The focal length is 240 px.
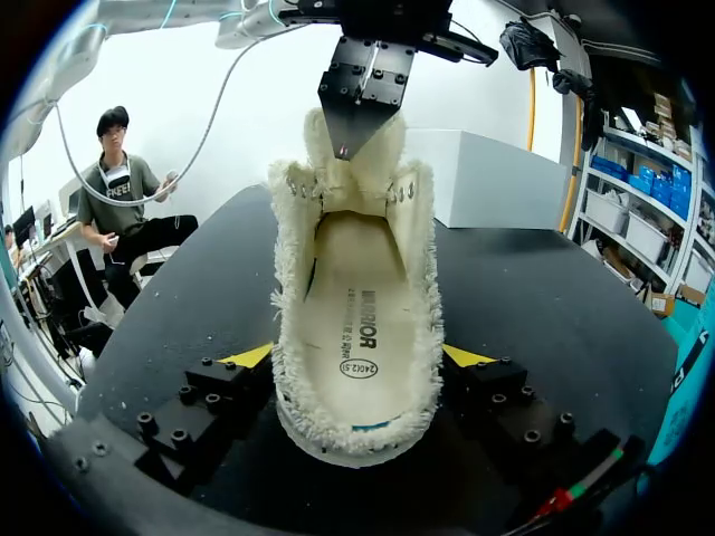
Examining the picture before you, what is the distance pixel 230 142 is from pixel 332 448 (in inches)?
60.40

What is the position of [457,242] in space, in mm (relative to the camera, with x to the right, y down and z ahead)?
(125, -30, 279)

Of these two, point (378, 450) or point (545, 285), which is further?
point (545, 285)

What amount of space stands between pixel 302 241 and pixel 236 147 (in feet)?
4.66

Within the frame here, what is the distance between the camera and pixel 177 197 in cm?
125.2

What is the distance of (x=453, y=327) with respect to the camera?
15.5cm

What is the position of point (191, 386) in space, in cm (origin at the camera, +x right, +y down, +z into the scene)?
(-6.1, 4.4, 6.1)

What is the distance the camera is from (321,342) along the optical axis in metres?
0.11

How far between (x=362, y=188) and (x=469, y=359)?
13.4 cm

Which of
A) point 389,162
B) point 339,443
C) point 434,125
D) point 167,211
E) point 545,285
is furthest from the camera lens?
point 167,211

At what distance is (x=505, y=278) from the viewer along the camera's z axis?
210 millimetres

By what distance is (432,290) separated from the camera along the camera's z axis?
0.10 metres

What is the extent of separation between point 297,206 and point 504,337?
0.540 ft

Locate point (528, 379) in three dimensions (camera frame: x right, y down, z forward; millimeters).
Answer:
(110, 73, 109)

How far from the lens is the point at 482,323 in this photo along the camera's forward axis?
15.8 centimetres

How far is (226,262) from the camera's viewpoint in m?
0.22

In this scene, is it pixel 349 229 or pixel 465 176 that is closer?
pixel 349 229

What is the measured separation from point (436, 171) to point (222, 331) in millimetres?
348

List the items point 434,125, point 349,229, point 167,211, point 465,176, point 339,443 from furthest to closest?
point 167,211 > point 434,125 > point 465,176 > point 349,229 > point 339,443

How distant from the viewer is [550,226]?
36.3cm

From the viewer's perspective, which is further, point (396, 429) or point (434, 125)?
point (434, 125)

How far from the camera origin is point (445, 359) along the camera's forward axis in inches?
3.66

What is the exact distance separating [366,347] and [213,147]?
1561 mm
